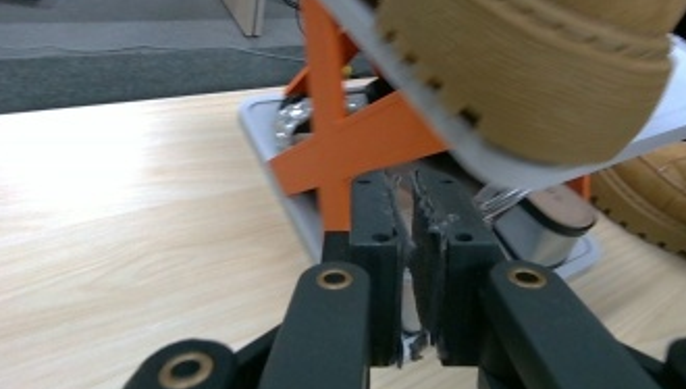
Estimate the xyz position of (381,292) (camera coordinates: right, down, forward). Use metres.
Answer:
(0.007, 0.017, 0.080)

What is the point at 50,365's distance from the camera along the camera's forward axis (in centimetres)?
24.0

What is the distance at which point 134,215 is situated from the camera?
1.023ft

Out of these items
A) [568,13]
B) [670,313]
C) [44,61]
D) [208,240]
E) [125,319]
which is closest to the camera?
[568,13]

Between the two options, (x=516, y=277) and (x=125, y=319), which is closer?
(x=516, y=277)

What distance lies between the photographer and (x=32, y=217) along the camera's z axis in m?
0.29

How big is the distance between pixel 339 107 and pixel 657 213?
33.2cm

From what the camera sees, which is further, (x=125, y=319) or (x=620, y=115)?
(x=125, y=319)

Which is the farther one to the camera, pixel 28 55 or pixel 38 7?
pixel 38 7

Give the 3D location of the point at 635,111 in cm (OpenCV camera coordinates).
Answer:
(9.4, -2.7, 13.9)

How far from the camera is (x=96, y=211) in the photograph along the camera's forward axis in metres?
0.31

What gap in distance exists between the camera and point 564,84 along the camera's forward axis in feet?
0.43

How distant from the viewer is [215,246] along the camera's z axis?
310mm

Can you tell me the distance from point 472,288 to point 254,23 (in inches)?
69.49

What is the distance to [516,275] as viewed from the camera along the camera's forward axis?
0.238ft

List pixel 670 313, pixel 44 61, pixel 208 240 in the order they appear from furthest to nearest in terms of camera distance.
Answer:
pixel 44 61 > pixel 670 313 > pixel 208 240

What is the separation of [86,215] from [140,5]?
5.469ft

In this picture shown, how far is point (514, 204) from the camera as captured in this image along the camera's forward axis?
0.33m

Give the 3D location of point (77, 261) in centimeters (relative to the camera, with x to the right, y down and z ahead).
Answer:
(-16.0, 4.0, 28.1)

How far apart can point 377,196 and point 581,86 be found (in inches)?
3.18

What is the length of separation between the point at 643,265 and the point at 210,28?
1.65 m

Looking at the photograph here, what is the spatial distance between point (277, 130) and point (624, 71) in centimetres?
25.8

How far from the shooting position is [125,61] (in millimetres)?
1443
